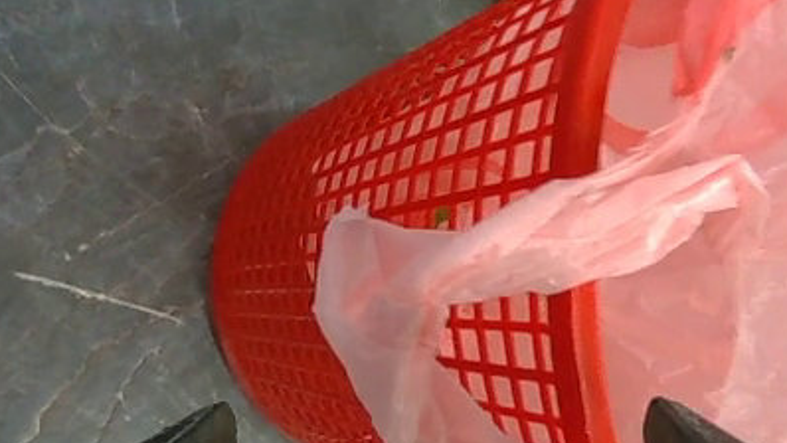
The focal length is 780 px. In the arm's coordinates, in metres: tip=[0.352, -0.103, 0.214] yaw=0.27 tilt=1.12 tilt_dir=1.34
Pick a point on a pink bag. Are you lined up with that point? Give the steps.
Pink bag: at (784, 228)
Spot straight below the gripper: (369, 406)
Offset right in the image ≈ 0.089 m
Offset up in the image ≈ 0.041 m
Image right, in the arm's axes = (cos(yaw), sin(yaw)) = (cos(0.27), sin(0.27)) = (0.964, 0.267)
Image up, in the arm's axes = (-sin(yaw), cos(yaw)) = (-0.267, 0.964)
Move = offset right * image right + offset up * image up = 0.089 * (0.964, 0.267) + 0.041 * (-0.267, 0.964) = (0.075, 0.063) m
Goal = tip + move = (0.352, -0.103) + (0.075, 0.063) = (0.427, -0.040) m
Length of the move = sqrt(0.075^2 + 0.063^2) = 0.098 m
Lined up (within 0.02 m)? 0.098 >= 0.02, so no
